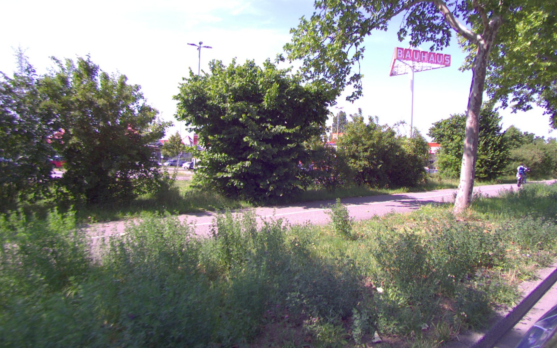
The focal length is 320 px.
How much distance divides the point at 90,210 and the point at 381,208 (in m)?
8.37

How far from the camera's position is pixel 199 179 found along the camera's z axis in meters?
12.1

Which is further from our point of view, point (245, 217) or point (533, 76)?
point (533, 76)

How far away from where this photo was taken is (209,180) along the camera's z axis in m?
11.2

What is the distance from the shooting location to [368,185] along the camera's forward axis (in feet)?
57.3

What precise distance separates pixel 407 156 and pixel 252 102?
1109 centimetres

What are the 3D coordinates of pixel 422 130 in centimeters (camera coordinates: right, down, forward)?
(834, -245, 1846)

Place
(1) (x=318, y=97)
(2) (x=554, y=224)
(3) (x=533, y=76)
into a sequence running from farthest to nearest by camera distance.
(3) (x=533, y=76) → (1) (x=318, y=97) → (2) (x=554, y=224)

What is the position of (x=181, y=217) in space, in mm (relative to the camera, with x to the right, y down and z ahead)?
(-2504, 1087, 8424)

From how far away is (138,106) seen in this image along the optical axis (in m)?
9.86

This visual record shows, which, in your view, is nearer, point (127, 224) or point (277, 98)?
point (127, 224)

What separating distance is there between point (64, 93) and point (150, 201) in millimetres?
3539

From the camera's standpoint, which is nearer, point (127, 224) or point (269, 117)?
point (127, 224)

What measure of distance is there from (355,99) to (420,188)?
30.7 ft

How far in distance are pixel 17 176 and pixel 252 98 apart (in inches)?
290

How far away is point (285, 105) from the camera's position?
12.0m

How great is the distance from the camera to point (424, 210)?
9.30 m

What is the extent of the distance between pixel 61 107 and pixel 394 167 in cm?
1528

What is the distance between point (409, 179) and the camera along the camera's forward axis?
18806 millimetres

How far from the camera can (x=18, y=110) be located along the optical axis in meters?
8.48

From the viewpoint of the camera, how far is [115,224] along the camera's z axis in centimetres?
743

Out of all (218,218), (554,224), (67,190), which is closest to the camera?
(554,224)

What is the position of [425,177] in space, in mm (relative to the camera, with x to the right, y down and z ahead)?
(8848, 221, 19301)
